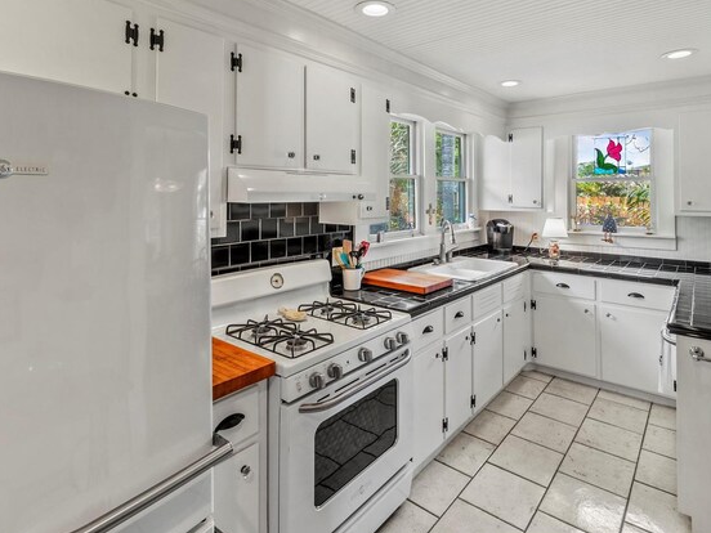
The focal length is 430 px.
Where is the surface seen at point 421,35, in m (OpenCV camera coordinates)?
(0.41, -1.41, 2.59)

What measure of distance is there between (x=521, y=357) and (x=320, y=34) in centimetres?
286

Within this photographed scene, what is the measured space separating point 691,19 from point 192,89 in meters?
2.68

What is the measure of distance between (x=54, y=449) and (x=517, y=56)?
3.23 metres

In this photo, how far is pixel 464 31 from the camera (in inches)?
99.1

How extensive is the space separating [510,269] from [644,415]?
143 cm

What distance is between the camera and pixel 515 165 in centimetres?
411

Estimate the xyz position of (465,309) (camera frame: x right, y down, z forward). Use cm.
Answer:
(70, 27, 268)

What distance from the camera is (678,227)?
11.7 feet

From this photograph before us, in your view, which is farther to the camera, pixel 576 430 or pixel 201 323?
pixel 576 430

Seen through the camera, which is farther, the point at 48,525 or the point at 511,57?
the point at 511,57

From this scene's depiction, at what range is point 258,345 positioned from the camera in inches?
68.4

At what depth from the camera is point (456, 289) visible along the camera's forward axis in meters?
2.64

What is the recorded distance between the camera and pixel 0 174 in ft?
2.61

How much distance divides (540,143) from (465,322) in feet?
7.42

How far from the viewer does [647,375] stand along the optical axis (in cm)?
316

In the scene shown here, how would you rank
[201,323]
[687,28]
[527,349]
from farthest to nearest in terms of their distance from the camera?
[527,349] > [687,28] > [201,323]

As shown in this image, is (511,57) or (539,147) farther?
(539,147)

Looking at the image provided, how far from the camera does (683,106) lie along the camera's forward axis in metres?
3.48

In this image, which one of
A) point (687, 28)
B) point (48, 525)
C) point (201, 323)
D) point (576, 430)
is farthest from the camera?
point (576, 430)

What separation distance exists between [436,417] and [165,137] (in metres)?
2.07

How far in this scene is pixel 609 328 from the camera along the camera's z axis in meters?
3.30

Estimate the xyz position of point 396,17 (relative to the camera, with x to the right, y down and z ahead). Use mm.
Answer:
(226, -1369, 2329)
